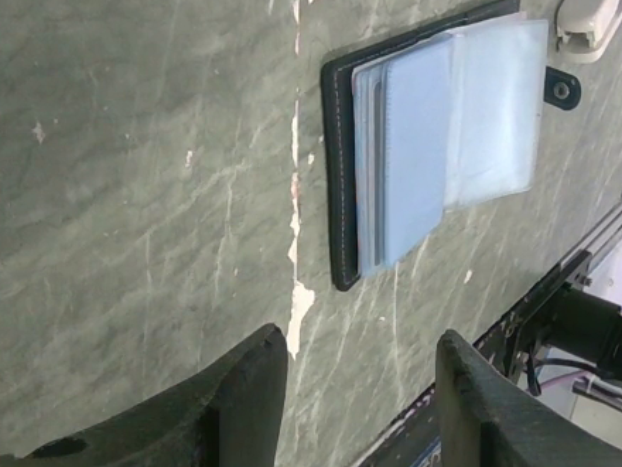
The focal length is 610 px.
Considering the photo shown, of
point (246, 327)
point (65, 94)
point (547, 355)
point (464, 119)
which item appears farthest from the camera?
point (547, 355)

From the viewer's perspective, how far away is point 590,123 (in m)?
0.52

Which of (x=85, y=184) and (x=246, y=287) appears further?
(x=246, y=287)

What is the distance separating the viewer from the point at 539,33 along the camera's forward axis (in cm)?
30.5

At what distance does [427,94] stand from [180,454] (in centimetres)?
22.2

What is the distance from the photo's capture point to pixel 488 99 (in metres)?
0.30

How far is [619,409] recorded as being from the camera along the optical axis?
814 mm

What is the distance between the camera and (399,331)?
0.35m

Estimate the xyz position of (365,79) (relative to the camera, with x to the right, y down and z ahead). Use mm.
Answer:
(22, -59, 237)

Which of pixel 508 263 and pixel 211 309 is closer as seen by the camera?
pixel 211 309

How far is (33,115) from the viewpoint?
0.16m

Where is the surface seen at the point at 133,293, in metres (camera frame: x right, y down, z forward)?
(-0.054, 0.019, 0.197)

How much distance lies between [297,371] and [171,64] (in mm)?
153

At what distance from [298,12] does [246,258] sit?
3.48 inches

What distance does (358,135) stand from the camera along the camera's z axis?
0.25m

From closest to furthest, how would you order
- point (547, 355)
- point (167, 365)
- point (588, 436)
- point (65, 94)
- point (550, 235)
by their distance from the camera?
1. point (588, 436)
2. point (65, 94)
3. point (167, 365)
4. point (550, 235)
5. point (547, 355)

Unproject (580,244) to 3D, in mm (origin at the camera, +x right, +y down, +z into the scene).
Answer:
(293, 11, 634)

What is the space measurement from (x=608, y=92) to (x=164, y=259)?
1.582 ft

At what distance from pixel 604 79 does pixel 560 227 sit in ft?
0.45

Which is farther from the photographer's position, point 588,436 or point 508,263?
point 508,263

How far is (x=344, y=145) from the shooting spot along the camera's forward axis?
24.3cm

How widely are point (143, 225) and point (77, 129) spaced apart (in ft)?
0.12

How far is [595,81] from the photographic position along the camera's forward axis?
49.5 centimetres
